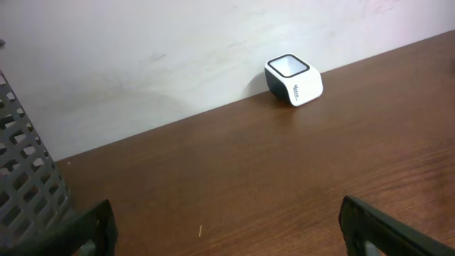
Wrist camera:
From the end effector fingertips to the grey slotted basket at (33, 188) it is 358 mm.
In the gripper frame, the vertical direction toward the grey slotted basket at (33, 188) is down.
